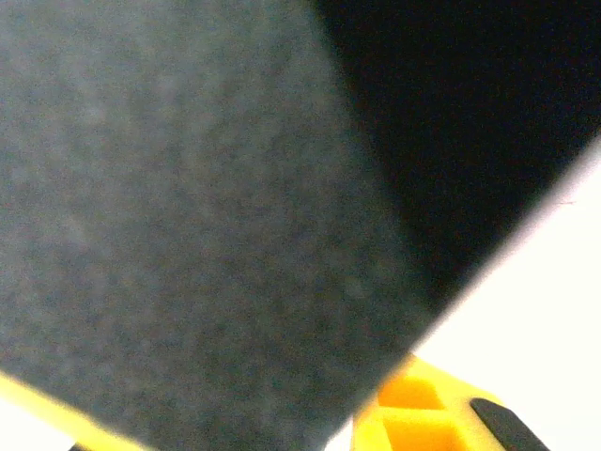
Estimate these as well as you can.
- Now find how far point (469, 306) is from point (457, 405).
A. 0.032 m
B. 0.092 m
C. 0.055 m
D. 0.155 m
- B
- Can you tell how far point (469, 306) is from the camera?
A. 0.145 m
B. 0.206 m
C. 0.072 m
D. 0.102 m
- A
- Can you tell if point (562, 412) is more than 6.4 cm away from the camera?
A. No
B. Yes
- B
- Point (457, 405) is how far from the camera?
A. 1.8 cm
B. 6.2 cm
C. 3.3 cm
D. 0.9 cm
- B
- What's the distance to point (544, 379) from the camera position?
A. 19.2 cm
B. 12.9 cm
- B
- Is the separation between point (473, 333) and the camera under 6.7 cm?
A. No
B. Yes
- A
